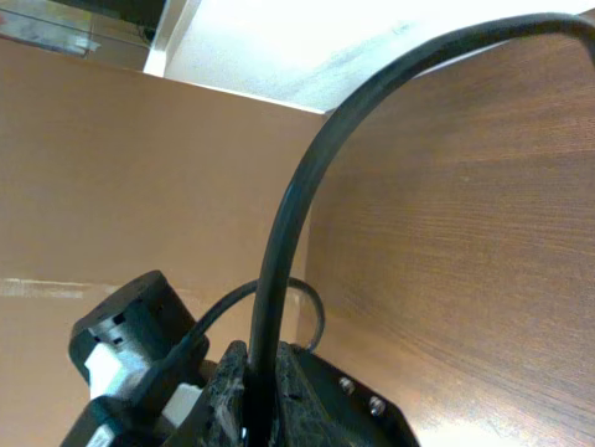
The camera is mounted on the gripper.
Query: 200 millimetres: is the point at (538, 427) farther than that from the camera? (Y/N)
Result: Y.
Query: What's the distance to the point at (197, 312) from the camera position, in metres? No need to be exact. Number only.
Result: 0.79
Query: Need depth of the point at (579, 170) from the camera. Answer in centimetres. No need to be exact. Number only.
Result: 43
